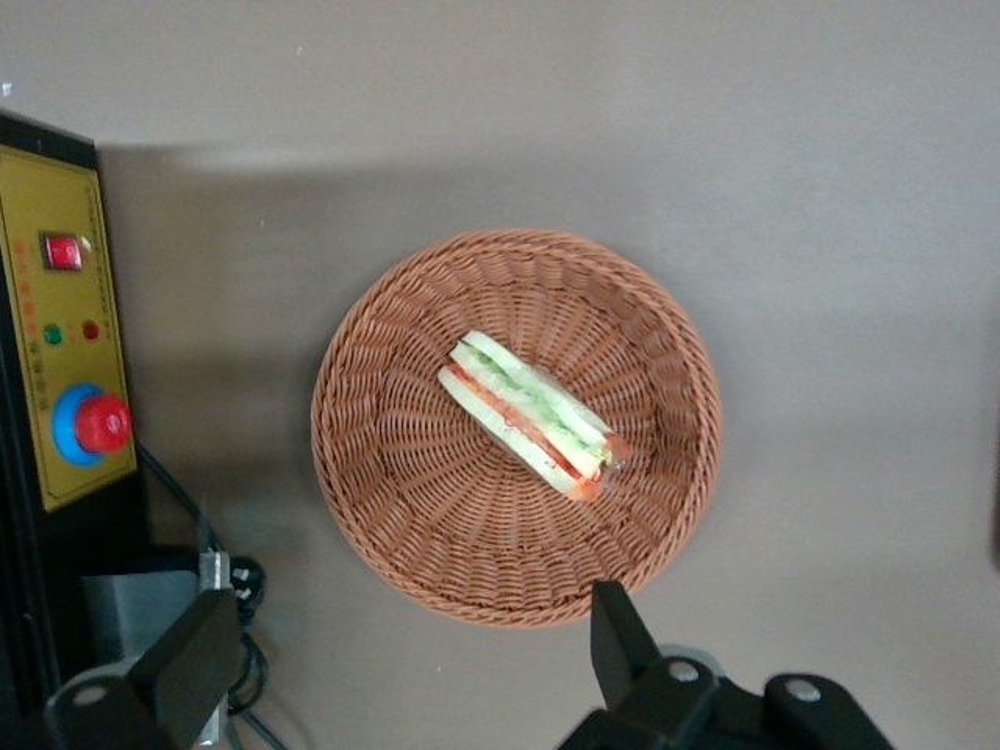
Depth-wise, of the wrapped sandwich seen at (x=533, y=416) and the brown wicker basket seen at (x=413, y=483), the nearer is the wrapped sandwich.
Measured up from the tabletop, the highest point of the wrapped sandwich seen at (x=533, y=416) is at 13.0 cm.
